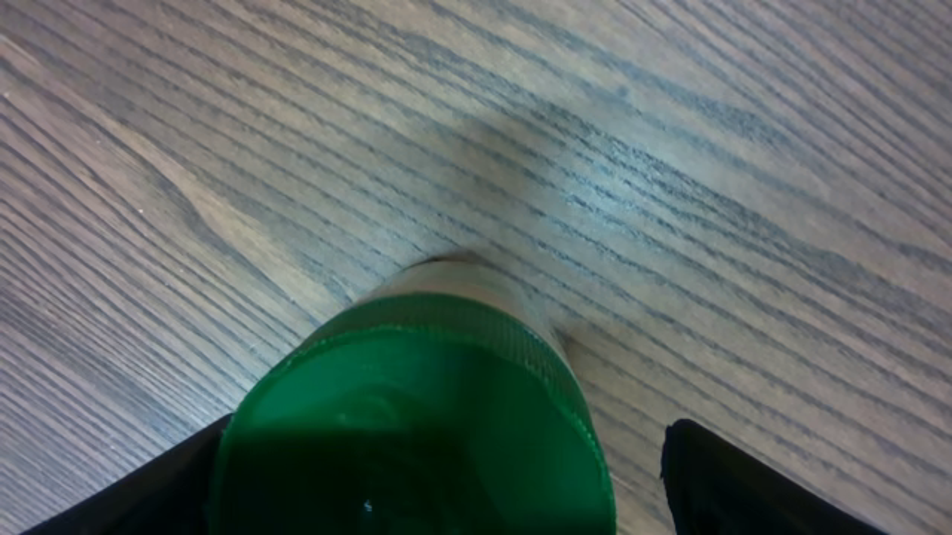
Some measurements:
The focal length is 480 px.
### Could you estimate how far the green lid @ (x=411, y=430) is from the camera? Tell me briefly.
Looks like 70 millimeters.

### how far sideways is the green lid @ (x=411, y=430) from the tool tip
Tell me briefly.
Roughly 8 millimeters left.

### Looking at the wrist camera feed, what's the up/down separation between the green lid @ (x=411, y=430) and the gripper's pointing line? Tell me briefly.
You need 20 millimeters up.

